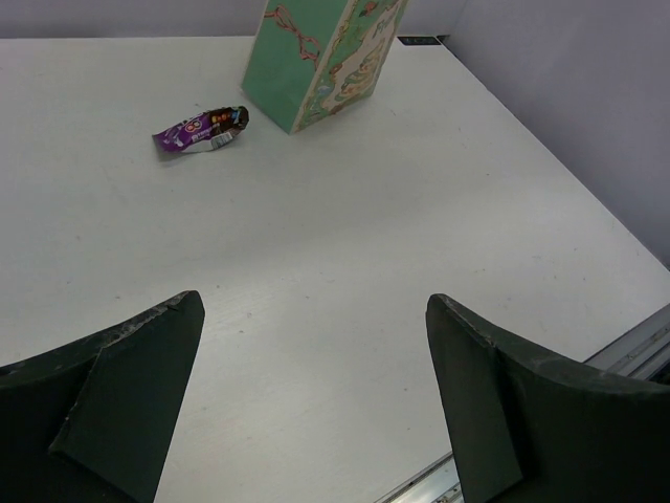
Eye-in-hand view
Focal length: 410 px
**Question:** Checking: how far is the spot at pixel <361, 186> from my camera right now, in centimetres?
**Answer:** roughly 57.3 centimeters

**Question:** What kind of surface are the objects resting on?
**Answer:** A flat, white surface

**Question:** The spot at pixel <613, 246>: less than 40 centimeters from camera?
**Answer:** no

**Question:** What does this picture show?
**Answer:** Two dark gripper fingers reach over a white surface holding a small purple and brown snack packet and a green patterned box or bag.

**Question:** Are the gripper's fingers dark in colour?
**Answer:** Yes, they are dark.

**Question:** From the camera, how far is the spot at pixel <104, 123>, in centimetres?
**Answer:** roughly 51.2 centimeters

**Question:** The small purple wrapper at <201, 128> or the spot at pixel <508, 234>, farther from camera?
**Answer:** the spot at pixel <508, 234>

